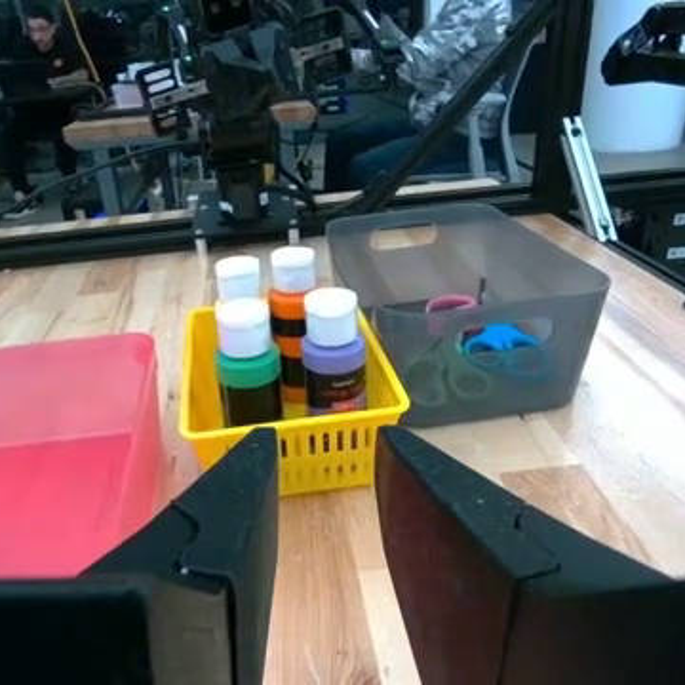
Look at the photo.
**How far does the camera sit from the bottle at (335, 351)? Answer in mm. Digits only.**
314

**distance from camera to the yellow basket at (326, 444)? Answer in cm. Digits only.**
31.2

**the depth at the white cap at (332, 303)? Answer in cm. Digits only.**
31.1

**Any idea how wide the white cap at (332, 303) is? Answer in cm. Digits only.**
2.5

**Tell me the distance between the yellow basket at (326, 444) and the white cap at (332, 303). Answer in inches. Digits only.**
2.8

